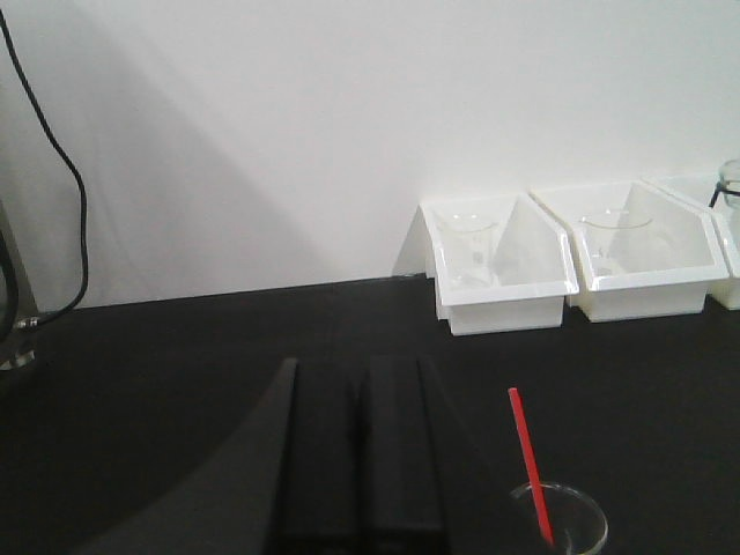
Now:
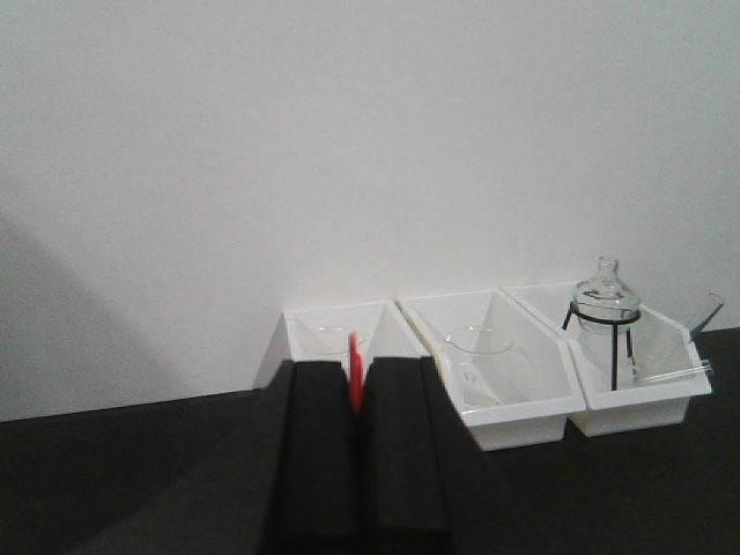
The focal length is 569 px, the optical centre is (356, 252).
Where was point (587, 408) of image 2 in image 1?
[730, 276]
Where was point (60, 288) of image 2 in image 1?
[233, 181]
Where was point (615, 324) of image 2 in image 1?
out of view
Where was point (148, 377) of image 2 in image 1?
[304, 261]
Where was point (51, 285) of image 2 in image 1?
[225, 178]
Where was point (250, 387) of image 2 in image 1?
[389, 275]
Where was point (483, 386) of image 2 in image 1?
[620, 260]
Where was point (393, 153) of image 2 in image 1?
[528, 41]
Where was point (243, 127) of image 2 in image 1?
[384, 25]
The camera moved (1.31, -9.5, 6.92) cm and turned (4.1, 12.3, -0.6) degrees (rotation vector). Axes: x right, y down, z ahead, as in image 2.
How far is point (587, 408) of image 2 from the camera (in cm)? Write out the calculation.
In image 1: (730, 276)
Lens distortion: small
With the camera's turn undone = (730, 276) rotated by (-4.1, -12.3, 0.6) degrees = (576, 315)
Shift in y = 315 - 408 = -93 px
Pixels from centre = 315 - 252 = 63 px
Depth = (focal length · move down - pixels from centre · move ahead) / shift = (569 · (-9.5) - 63 · 6.92) / (-93) = (-5405.5 - 435.96) / (-93) = -5841.46 / (-93) = 62.8 cm
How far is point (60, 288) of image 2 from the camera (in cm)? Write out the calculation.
In image 1: (233, 181)
Lens distortion: small
With the camera's turn undone = (233, 181) rotated by (-4.1, -12.3, 0.6) degrees = (99, 216)
Shift in y = 216 - 288 = -72 px
Pixels from centre = 216 - 252 = -36 px
Depth = (focal length · move down - pixels from centre · move ahead) / shift = (569 · (-9.5) - (-36) · 6.92) / (-72) = (-5405.5 - (-249.12)) / (-72) = -5156.38 / (-72) = 71.6 cm
